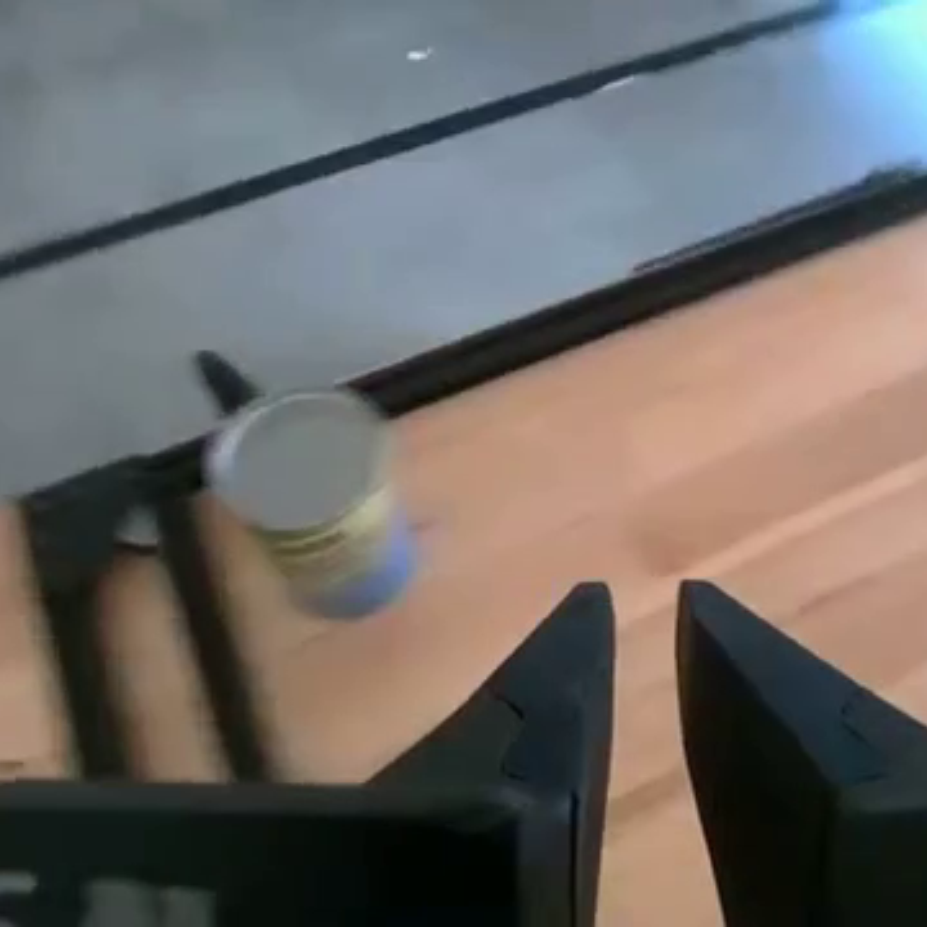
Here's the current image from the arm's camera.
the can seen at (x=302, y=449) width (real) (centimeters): 6
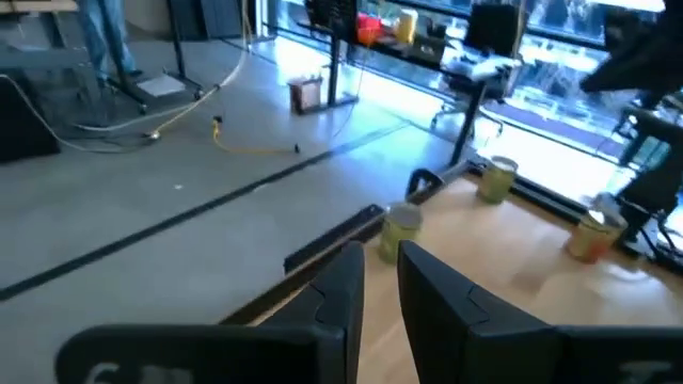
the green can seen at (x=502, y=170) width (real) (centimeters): 7
